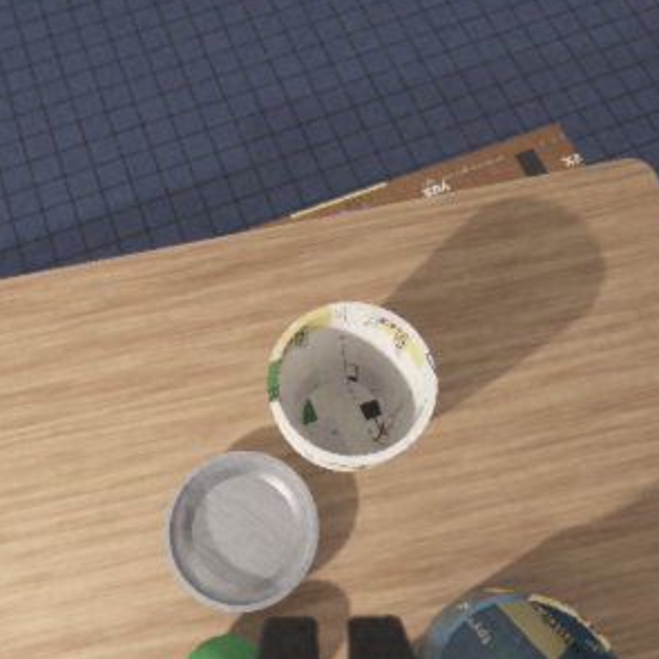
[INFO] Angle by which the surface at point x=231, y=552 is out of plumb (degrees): 90°
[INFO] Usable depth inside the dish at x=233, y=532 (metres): 0.015 m
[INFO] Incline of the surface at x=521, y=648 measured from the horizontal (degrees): 0°
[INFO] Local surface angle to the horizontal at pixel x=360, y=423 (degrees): 0°
